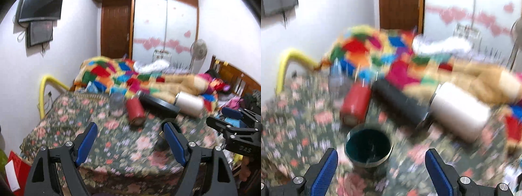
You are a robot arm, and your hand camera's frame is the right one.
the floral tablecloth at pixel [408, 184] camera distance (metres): 0.245
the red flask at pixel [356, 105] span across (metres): 0.065
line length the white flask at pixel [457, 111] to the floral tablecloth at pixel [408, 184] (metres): 0.180
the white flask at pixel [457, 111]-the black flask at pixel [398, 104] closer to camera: white flask
